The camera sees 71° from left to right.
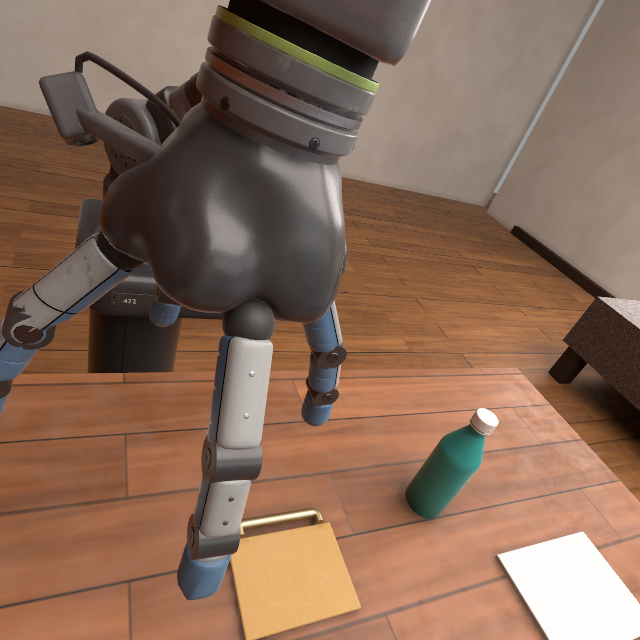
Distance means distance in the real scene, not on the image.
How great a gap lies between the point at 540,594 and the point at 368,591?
0.23m

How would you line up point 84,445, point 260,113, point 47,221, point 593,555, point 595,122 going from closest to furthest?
point 260,113, point 84,445, point 593,555, point 47,221, point 595,122

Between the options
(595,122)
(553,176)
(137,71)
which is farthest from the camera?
(553,176)

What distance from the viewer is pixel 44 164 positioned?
2711 mm

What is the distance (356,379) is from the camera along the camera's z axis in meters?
0.80

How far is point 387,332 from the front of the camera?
2404 mm

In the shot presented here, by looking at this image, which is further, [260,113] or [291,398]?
[291,398]

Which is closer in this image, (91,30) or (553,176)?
(91,30)

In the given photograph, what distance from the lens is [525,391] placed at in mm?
943

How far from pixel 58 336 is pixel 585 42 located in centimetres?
501.2

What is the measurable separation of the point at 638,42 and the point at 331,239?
5.03m

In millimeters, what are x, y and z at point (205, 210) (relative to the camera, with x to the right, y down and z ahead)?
(-37, -35, 143)

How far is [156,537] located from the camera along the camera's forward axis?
0.48 metres

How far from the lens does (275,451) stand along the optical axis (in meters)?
0.62

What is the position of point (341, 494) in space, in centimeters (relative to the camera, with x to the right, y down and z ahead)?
(2.9, 23.3, 59.7)

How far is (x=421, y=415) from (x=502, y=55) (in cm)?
464.5

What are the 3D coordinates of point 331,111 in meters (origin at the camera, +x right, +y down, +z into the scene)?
(0.004, -0.066, 0.142)

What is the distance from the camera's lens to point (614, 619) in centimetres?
56.6

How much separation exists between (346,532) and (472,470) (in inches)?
6.82

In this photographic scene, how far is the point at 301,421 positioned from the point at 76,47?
364.9 cm

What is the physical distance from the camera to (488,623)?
520mm

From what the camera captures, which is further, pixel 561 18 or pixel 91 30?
pixel 561 18

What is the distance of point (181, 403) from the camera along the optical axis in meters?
0.64
